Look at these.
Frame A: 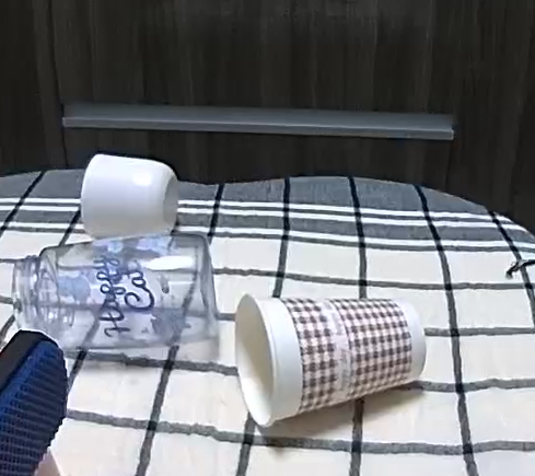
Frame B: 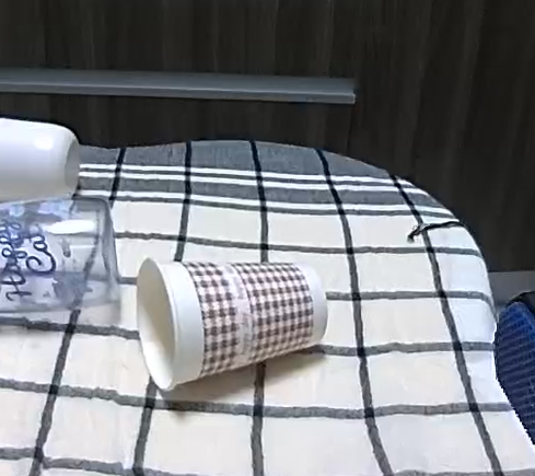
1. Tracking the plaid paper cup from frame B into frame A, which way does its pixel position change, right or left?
right
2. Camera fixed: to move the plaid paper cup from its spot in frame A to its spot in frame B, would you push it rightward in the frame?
no
